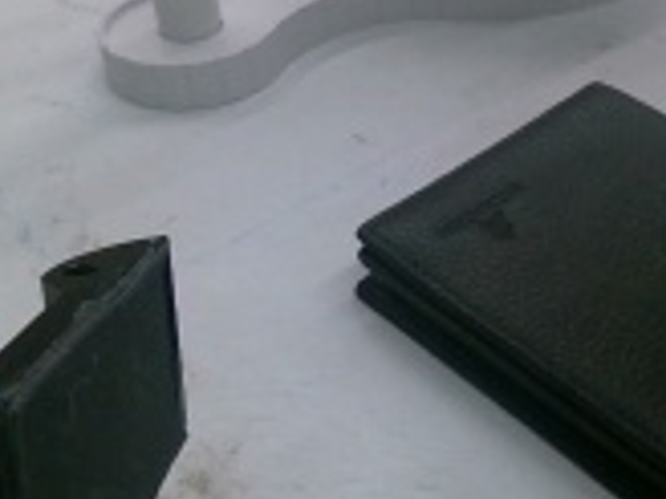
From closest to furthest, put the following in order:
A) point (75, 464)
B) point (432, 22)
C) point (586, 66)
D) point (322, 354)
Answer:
point (75, 464)
point (322, 354)
point (586, 66)
point (432, 22)

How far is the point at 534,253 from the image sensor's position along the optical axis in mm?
195

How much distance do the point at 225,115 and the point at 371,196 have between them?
0.204 feet

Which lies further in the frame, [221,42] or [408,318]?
[221,42]

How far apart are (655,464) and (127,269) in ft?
0.34

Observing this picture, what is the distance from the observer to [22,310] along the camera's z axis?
22.0cm

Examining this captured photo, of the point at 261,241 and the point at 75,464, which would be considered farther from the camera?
the point at 261,241

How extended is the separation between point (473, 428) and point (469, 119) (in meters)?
0.11

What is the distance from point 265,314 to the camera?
0.21m

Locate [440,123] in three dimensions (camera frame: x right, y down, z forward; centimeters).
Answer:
(3.3, -3.8, 26.4)

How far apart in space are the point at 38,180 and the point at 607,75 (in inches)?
6.90

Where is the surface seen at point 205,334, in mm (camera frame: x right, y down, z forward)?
(-29, 20, 209)

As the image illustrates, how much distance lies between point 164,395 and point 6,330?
129 mm

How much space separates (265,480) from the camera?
177 mm

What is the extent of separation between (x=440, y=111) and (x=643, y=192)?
80mm

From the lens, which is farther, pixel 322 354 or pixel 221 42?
pixel 221 42

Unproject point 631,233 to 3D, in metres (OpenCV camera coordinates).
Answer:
(0.069, -0.004, 0.197)

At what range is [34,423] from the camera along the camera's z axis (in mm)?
73

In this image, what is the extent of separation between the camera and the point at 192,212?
0.795 feet

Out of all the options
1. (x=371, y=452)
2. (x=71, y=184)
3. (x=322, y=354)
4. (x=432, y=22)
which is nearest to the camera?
(x=371, y=452)

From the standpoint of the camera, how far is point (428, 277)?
0.19m

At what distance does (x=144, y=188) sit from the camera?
25.2 centimetres

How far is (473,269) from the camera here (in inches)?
7.59
